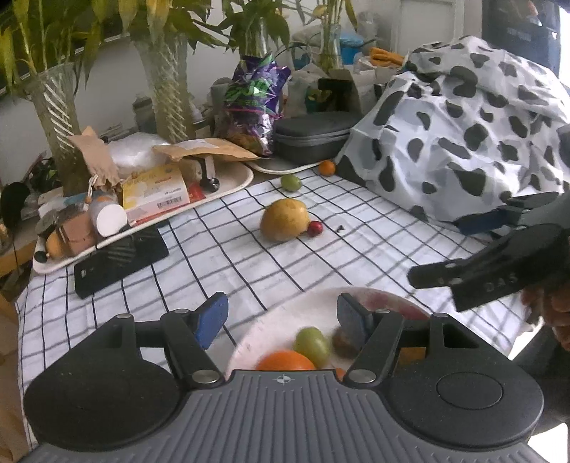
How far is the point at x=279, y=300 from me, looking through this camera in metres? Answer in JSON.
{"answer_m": 0.274}
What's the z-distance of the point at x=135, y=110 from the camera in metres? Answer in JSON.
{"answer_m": 0.679}
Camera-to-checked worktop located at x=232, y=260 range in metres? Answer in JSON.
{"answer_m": 0.319}
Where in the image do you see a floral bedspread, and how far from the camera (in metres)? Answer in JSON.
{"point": null, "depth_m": null}
